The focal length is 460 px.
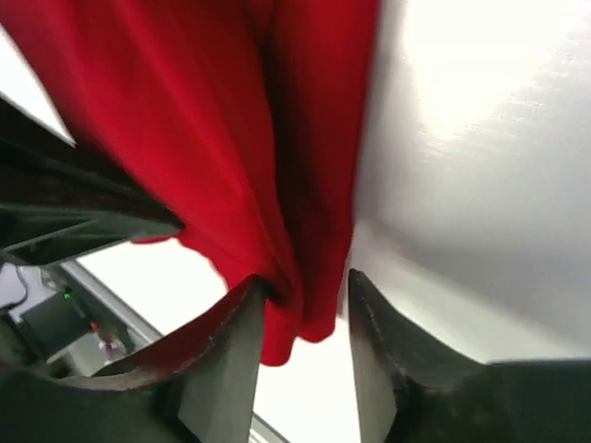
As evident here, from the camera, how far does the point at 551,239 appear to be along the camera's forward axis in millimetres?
107

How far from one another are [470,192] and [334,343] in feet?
0.39

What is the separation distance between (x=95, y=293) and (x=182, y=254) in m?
0.26

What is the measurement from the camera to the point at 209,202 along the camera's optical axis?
15.6cm

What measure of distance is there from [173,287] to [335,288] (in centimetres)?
19.6

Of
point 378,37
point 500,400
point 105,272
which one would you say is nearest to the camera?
point 500,400

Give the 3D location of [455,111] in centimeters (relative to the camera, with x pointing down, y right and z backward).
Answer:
(-2.7, 3.9, -10.8)

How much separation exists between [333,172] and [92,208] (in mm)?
122

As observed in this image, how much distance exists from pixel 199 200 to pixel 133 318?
1.141 feet

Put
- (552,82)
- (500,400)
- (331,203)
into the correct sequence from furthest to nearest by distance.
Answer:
1. (331,203)
2. (552,82)
3. (500,400)

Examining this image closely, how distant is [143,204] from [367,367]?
169 millimetres

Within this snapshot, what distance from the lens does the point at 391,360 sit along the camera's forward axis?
0.08 m

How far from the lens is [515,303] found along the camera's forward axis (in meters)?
0.12

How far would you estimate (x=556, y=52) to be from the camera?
8.6cm

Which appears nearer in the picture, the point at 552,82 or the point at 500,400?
the point at 500,400

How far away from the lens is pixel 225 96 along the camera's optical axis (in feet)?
0.41

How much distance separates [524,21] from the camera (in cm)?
8.7

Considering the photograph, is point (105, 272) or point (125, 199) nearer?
point (125, 199)

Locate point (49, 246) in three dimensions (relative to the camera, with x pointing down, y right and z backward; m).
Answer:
(0.013, -0.124, -0.236)

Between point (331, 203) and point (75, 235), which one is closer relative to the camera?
point (331, 203)

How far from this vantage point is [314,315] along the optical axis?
180mm

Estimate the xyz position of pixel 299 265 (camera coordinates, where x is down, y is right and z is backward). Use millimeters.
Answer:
(16, 2, -167)

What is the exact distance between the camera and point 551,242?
0.11 meters
